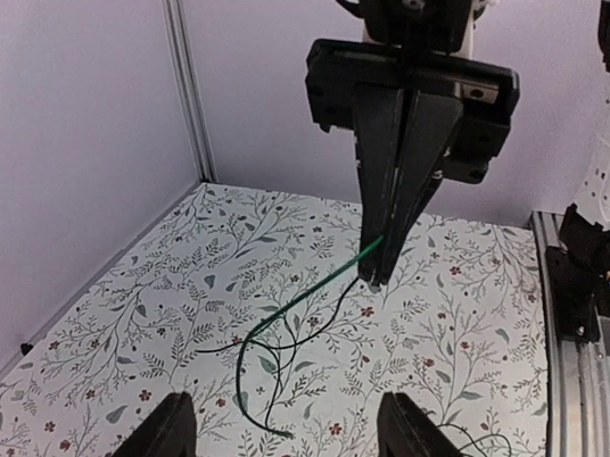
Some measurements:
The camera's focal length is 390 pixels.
Q: Let me know the depth of point <516, 61>. [inches]
A: 21.1 inches
Q: depth check: point <420, 73> vs point <35, 160>, which is farther
A: point <35, 160>
Q: Could you estimate how far point <522, 172> is from the camera, in inches?
A: 25.3 inches
Q: depth check: point <329, 309> vs point <117, 146>, which is farther
A: point <117, 146>
Q: Please verify whether the lens is less than 42 inches from point <291, 264>. Return a boolean.
A: true
Q: How far off is point <117, 146> from point <35, 160>, in inches?
A: 7.0 inches
